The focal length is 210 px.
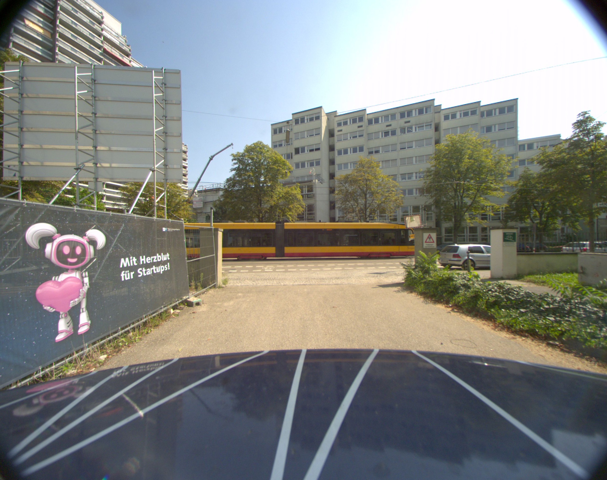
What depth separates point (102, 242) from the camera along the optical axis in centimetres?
306

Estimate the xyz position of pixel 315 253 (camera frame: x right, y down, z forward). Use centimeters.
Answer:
(92, 95, 1892)

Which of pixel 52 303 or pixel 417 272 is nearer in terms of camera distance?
pixel 52 303

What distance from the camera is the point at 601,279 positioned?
18.5 feet

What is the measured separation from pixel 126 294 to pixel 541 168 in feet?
74.2

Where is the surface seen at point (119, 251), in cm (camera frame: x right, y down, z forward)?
(-290, 14, 334)

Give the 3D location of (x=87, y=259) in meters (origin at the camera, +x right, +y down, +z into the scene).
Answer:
(-2.90, 0.23, 2.85)

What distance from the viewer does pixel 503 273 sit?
762cm

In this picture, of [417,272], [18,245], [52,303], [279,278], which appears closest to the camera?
[18,245]

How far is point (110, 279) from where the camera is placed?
3.19 m

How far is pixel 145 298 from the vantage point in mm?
3793

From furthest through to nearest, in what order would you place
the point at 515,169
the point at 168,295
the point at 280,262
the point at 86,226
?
the point at 515,169, the point at 280,262, the point at 168,295, the point at 86,226

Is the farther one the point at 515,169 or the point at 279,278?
the point at 515,169

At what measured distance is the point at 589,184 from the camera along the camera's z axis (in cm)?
1216

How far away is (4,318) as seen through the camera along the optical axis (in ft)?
6.66

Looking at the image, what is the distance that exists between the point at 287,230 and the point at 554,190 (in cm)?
1801

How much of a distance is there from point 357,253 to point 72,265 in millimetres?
18192

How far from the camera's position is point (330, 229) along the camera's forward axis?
19.1 metres

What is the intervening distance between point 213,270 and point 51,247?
441 centimetres

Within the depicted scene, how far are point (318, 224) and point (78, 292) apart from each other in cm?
1693

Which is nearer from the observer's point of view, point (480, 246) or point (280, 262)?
point (480, 246)

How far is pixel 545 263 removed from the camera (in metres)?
7.82

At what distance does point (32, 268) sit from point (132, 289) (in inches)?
53.6
